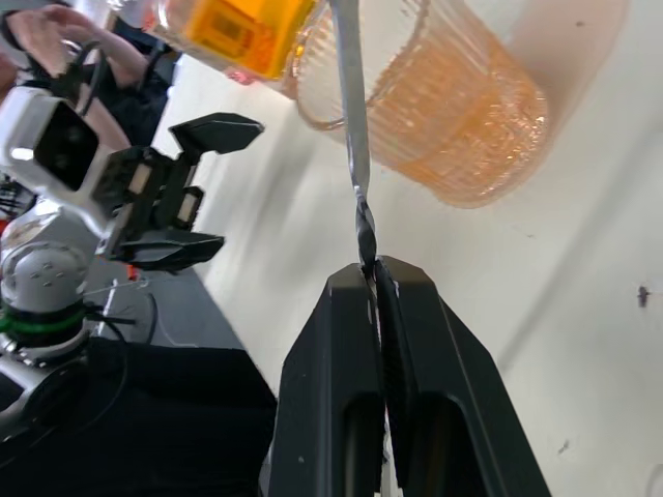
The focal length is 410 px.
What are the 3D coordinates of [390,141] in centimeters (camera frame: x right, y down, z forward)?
(2.2, -3.9, 15.2)

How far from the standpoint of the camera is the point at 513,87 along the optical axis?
16.7cm

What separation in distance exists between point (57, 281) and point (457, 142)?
0.32m

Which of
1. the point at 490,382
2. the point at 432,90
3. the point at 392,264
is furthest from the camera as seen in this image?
the point at 432,90

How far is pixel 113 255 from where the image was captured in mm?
235

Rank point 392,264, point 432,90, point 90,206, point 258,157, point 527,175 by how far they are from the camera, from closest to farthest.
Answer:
point 392,264 < point 432,90 < point 527,175 < point 90,206 < point 258,157

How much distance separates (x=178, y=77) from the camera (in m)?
0.60

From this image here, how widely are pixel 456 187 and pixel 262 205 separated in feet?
0.63

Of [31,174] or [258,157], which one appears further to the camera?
[258,157]

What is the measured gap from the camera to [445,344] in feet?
0.22

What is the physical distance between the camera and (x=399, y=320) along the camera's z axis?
7.0cm

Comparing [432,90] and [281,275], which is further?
[281,275]

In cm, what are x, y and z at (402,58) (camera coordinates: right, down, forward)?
(2.2, -5.8, 12.6)

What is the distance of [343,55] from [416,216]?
0.14m

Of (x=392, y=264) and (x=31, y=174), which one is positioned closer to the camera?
(x=392, y=264)

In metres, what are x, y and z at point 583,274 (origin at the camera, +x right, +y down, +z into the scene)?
(0.100, 0.012, 0.159)

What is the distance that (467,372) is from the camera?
0.06 m

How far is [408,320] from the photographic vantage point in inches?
2.73

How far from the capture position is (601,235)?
15.7 centimetres

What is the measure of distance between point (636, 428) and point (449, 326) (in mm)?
118

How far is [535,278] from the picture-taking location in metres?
0.17

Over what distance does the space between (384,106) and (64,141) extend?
0.19 meters

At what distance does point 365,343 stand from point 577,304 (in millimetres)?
130
